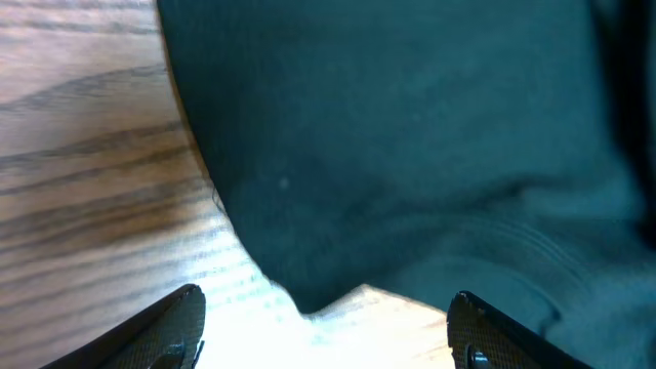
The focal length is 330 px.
TCP approach distance the black garment at (411, 123) (m) = 0.069
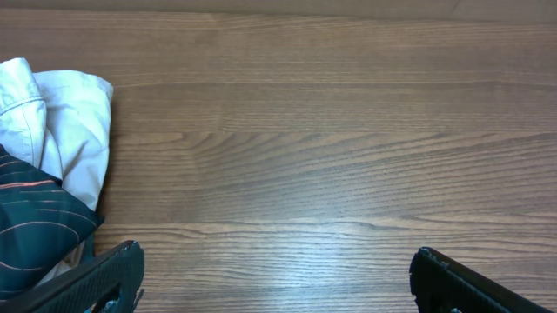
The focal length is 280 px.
TCP approach distance the cloth at (55, 103) (m) = 0.239
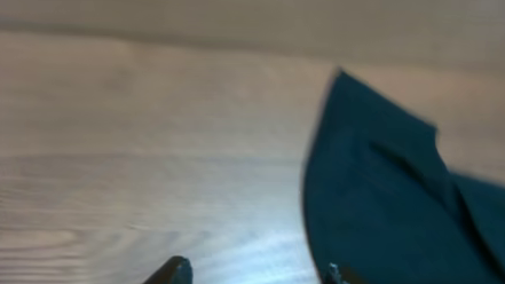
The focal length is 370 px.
TCP approach distance the cloth at (491, 268) (m) = 0.247
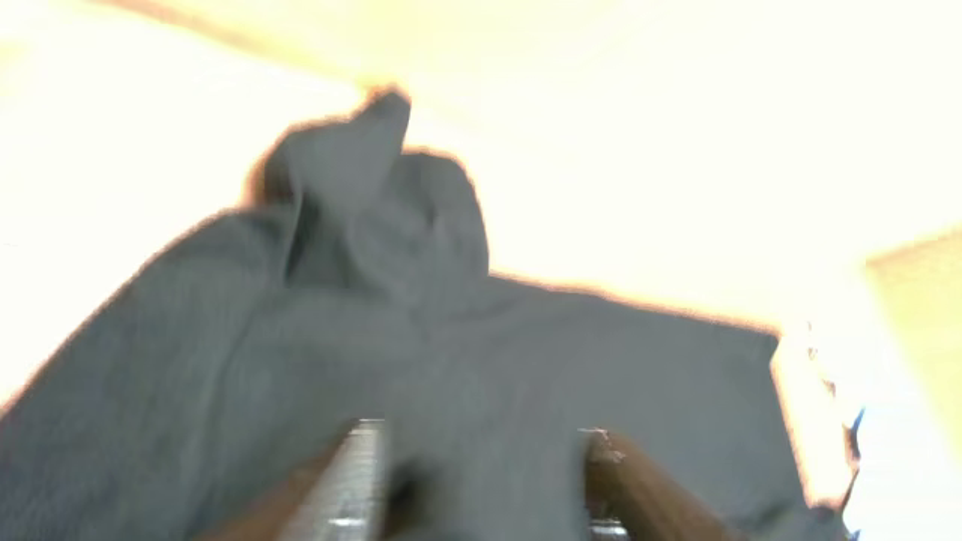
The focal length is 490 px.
TCP approach distance the black garment at (322, 314) (m) = 0.163
